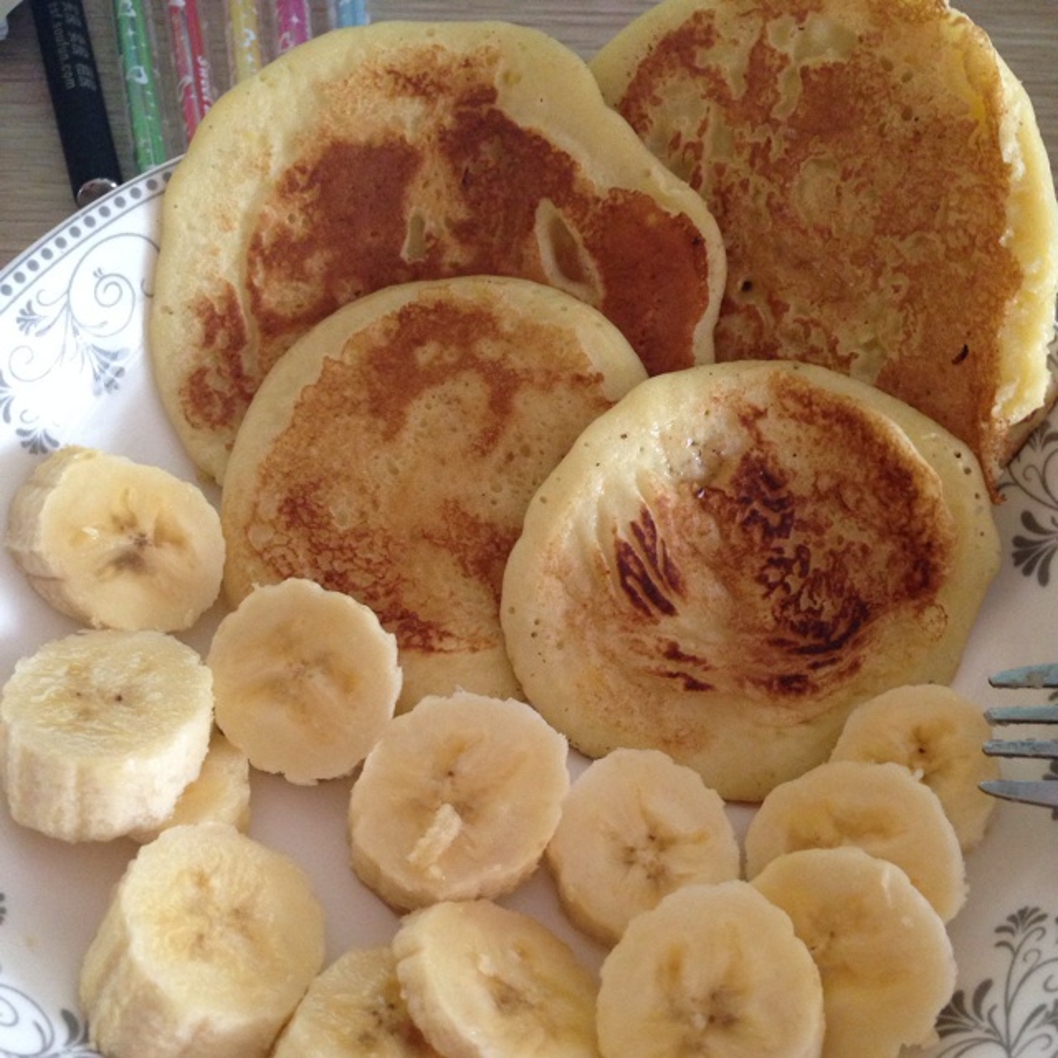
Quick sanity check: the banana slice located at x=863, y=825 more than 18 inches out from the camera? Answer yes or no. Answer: No
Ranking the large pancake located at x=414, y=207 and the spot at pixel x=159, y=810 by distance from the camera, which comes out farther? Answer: The large pancake located at x=414, y=207
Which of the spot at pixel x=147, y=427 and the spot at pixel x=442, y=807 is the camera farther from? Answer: The spot at pixel x=147, y=427
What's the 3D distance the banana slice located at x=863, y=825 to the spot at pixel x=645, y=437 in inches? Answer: 2.9 inches
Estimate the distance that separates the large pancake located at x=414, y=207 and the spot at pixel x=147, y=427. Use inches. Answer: 2.4 inches
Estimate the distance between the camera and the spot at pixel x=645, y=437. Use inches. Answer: 12.5 inches
